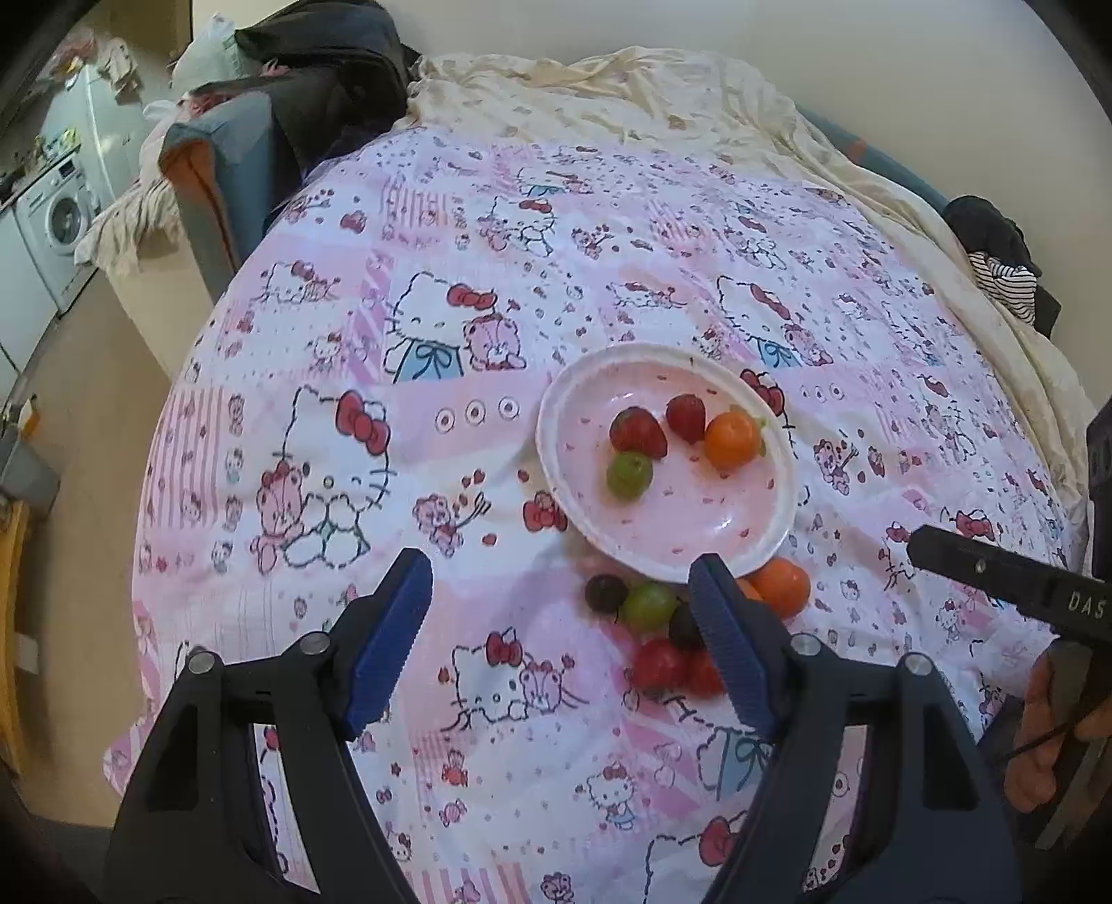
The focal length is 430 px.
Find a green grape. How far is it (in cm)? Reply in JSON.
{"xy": [630, 475], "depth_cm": 27.3}
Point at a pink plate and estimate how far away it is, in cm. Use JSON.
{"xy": [730, 515], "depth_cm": 29.2}
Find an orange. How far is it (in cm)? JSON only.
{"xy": [732, 439], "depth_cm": 29.4}
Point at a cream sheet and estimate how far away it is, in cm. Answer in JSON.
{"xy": [626, 91], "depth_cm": 95.5}
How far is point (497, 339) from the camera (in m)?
0.325
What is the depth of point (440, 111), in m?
0.714
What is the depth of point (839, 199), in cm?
72.8
